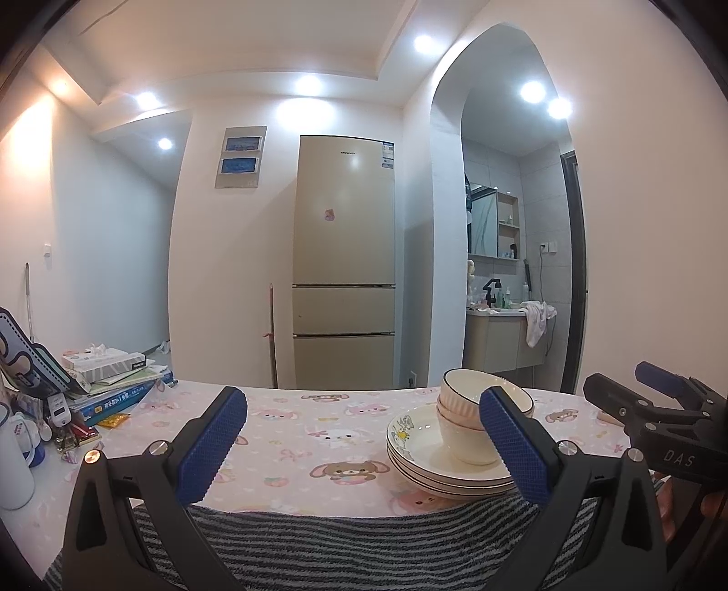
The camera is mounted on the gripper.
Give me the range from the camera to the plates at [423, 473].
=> 0.8 feet.
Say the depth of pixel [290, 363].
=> 5.4 feet.
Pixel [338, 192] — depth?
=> 4.3 feet.
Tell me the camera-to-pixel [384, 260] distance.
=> 4.6 feet.
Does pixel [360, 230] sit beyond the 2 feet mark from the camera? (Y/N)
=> Y.
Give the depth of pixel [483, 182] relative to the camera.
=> 6.9 feet.
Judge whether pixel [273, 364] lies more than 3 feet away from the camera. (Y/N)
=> Y.
